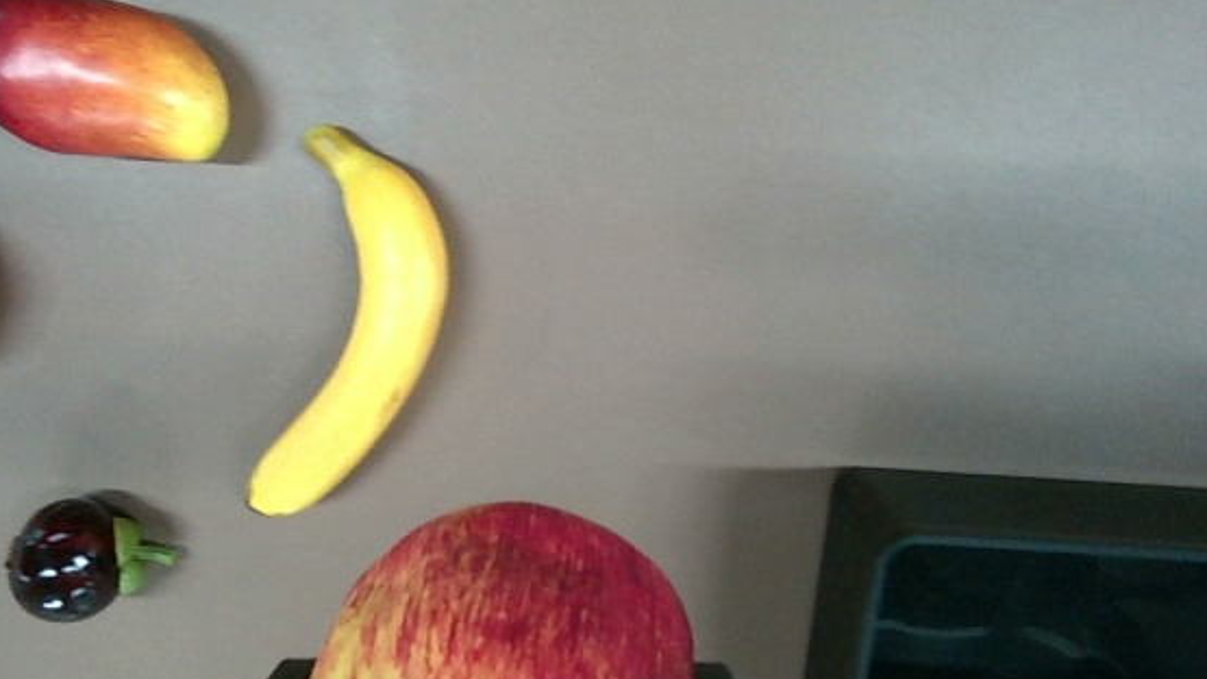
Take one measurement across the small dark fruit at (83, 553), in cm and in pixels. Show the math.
True size ≈ 5.7 cm
Edges: (55, 503), (111, 601)
Apparent size = sqrt((111 - 55)^2 + (601 - 503)^2) = 113 px
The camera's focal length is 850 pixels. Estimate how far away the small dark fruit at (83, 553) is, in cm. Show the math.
Distance = focal length * true size / apparent size = 850 * 5.7 / 113 = 42.9 cm
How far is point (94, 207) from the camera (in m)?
0.41
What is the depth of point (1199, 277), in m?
0.39
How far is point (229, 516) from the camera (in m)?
0.45
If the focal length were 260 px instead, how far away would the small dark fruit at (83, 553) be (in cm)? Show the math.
Distance = focal length * true size / apparent size = 260 * 5.7 / 113 = 13.1 cm
